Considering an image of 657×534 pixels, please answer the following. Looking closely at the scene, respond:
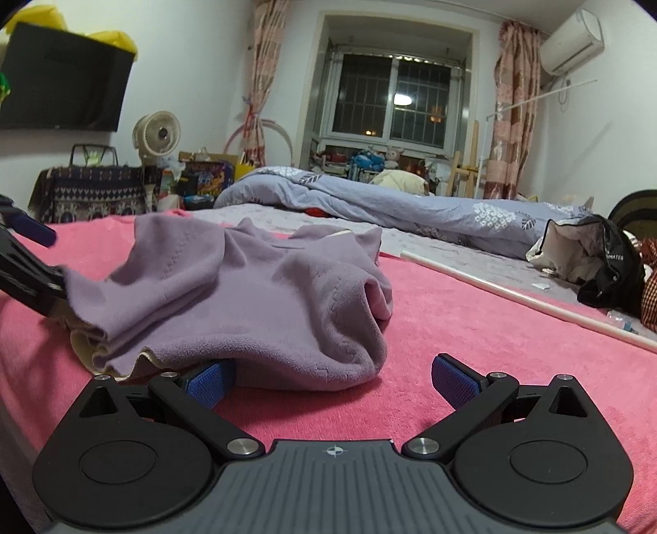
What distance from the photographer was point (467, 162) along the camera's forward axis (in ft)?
7.475

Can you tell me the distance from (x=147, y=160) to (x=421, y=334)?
66.75 inches

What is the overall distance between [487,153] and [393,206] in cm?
165.4

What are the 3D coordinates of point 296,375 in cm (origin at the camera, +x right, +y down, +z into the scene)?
(-1.8, 4.2, 13.9)

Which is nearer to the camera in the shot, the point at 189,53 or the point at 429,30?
the point at 189,53

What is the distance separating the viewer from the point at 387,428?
0.162 m

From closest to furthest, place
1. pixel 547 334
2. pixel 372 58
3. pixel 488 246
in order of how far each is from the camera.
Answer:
pixel 547 334 → pixel 488 246 → pixel 372 58

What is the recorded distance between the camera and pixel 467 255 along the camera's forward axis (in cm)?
90.1

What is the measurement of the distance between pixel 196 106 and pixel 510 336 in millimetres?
2614

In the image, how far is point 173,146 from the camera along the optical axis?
1.385 metres

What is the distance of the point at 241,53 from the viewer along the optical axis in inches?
87.97

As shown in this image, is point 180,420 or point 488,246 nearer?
point 180,420

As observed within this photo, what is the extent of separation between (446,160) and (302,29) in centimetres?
185.4

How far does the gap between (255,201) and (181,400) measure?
1.190m

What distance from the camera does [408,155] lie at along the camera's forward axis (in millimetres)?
2987

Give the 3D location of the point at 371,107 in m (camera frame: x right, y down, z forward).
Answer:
(0.398, -1.953, 2.996)

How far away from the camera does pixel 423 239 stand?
1.035m

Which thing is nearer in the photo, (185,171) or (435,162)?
(185,171)

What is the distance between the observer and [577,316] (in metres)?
0.410

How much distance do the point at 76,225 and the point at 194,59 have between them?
86.25 inches

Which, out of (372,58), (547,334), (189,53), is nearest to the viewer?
(547,334)

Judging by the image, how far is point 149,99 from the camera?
58.95 inches

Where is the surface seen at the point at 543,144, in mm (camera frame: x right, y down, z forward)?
(1841, -1238, 2053)
